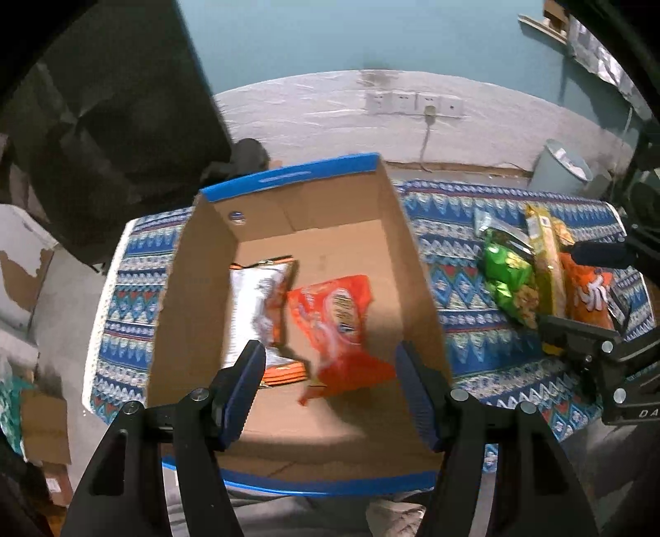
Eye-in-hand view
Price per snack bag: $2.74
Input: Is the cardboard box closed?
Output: No, the box is open.
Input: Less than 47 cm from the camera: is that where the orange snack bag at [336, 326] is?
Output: Yes.
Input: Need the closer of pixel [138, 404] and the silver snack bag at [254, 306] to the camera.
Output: Pixel [138, 404] is closest.
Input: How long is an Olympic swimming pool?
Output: An Olympic swimming pool is 50 metres long.
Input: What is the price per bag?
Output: $2.74
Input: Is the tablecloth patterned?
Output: Yes, mostly in blue
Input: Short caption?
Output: Snack bags in an open cardboard box
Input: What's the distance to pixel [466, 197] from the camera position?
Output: It's about 33 cm away.
